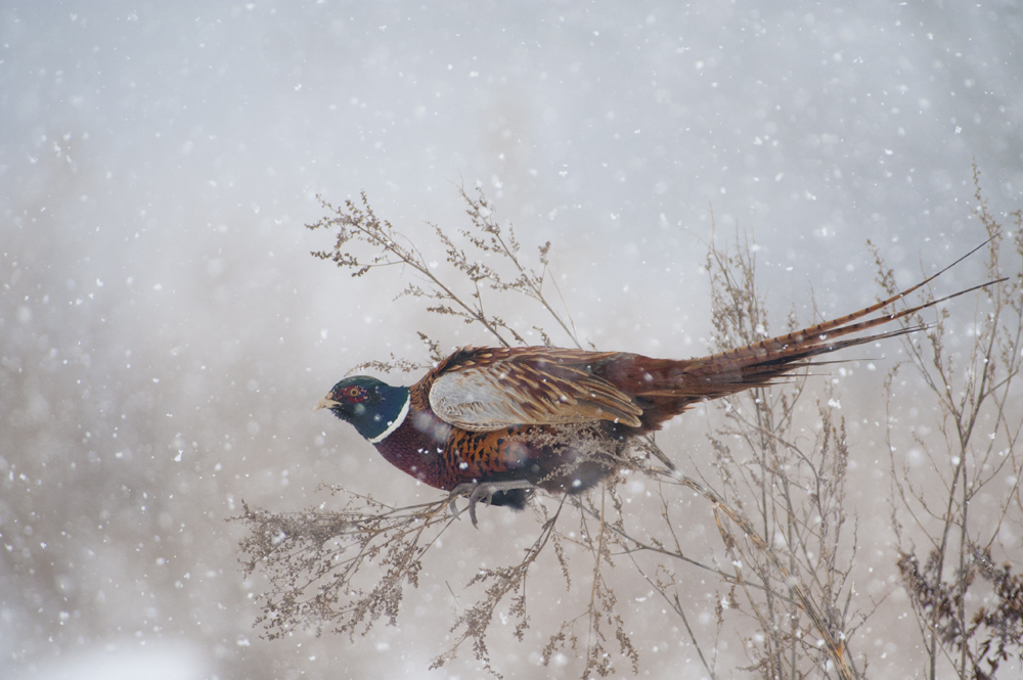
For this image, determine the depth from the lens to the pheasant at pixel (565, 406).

79.1cm

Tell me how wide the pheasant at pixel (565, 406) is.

16.5cm

